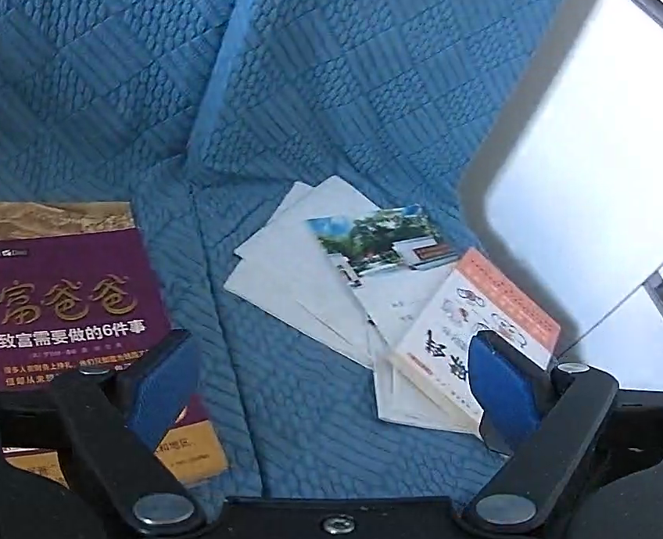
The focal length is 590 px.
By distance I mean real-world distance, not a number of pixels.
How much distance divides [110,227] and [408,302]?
0.957 feet

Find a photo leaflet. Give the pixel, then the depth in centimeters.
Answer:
(380, 246), 61.4 centimeters

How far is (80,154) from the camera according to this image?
51.6cm

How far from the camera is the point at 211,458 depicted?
383 mm

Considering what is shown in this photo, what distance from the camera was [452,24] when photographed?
1.780 ft

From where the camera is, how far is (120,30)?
1.535 ft

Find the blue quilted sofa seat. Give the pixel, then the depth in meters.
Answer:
[288,339], 0.497 meters

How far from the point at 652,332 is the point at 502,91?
33.3 cm

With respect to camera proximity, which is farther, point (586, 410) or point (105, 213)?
point (105, 213)

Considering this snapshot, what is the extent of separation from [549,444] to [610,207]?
64.6 centimetres

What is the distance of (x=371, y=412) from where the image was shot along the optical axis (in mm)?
481

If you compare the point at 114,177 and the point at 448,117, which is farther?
the point at 448,117

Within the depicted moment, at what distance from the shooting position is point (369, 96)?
0.58 metres

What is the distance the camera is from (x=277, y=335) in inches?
19.49

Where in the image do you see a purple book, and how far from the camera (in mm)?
(67, 308), 404 mm

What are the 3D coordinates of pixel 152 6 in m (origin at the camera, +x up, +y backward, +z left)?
(0.229, -0.461, 0.161)

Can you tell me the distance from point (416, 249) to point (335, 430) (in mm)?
251

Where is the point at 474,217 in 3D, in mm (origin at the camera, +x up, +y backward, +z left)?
(73, -825, -207)

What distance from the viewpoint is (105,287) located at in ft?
1.41

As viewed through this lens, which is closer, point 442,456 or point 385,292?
point 442,456
